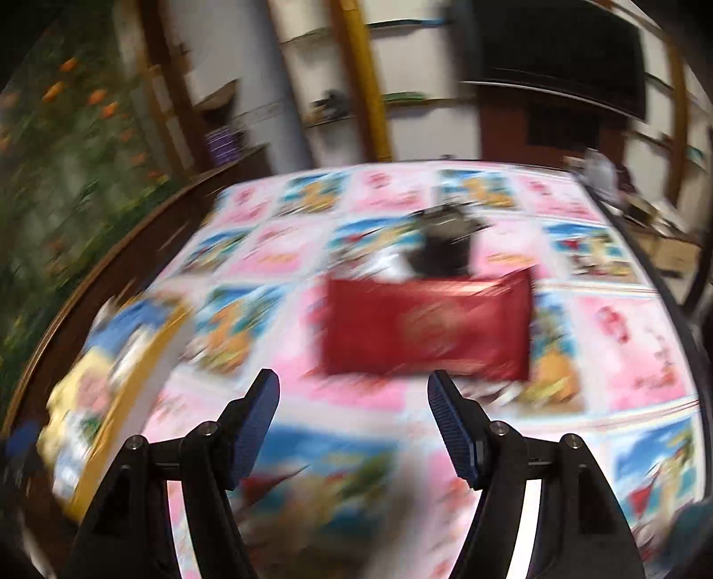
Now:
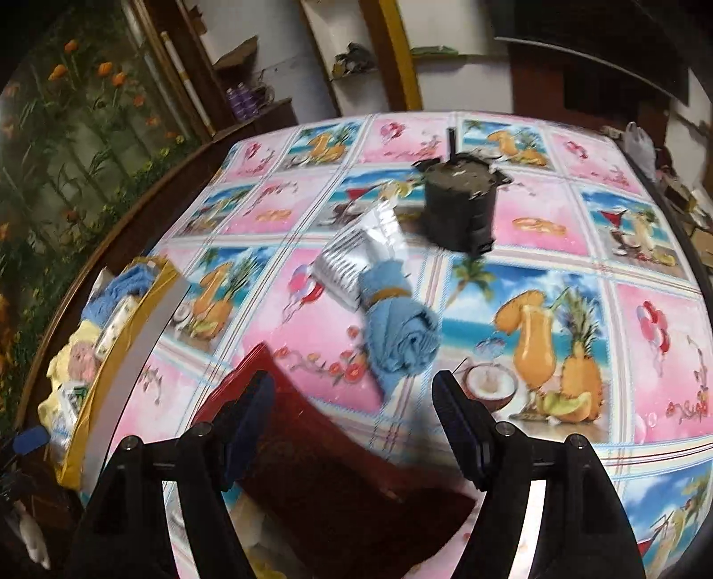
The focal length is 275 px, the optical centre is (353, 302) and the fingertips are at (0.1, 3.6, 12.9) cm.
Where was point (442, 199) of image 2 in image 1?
[430, 245]
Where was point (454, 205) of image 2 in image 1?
[440, 249]
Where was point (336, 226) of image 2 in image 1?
[341, 269]
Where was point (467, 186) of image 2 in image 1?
[450, 233]
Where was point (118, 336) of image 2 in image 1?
[135, 368]
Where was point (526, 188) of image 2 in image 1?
[498, 228]
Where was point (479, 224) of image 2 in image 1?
[461, 262]
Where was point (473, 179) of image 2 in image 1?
[454, 227]
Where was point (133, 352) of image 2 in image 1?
[150, 382]
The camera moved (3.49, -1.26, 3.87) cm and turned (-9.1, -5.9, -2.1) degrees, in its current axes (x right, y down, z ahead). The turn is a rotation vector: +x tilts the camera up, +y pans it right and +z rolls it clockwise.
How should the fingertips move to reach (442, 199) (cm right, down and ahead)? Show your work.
In image 1: (430, 245)
Lens distortion: too large to triangulate
Estimated depth ≈ 17.7 cm
Right of the camera ≈ 6.2 cm
Down from the camera ≈ -7.3 cm
Offset = (right, down, depth) − fingertips = (6.2, -7.3, 17.7) − (0.1, 3.6, 12.9) = (6.1, -10.9, 4.8) cm
Between the fingers? no
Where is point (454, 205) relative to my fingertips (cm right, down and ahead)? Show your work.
In image 1: (440, 249)
Lens distortion: too large to triangulate
Estimated depth ≈ 17.4 cm
Right of the camera ≈ 7.0 cm
Down from the camera ≈ -6.7 cm
Offset = (right, down, depth) − fingertips = (7.0, -6.7, 17.4) − (0.1, 3.6, 12.9) = (6.9, -10.3, 4.5) cm
Between the fingers? no
